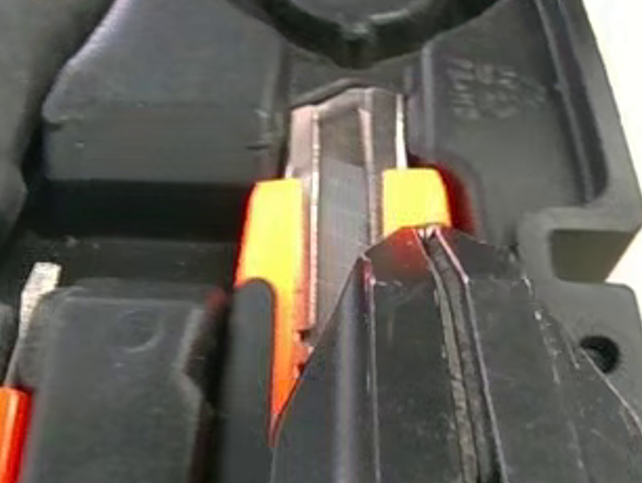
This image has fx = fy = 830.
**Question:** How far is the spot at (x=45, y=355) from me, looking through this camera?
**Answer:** 0.101 meters

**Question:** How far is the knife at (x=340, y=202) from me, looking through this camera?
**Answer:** 0.118 meters

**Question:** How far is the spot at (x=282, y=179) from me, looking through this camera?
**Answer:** 0.123 meters

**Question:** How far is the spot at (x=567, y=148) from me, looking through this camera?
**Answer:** 0.117 meters

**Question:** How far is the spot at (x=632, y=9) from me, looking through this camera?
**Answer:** 0.160 meters

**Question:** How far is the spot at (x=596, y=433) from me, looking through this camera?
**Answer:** 0.063 meters

